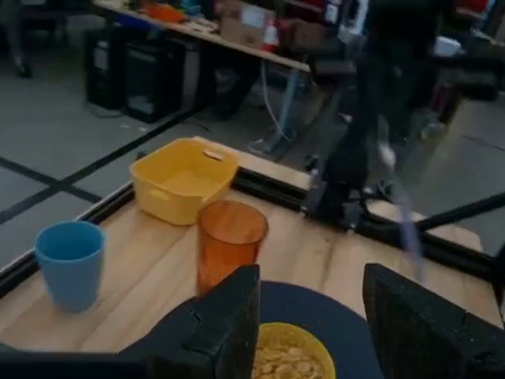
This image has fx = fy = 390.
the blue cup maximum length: 12 cm
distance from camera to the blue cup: 50 cm
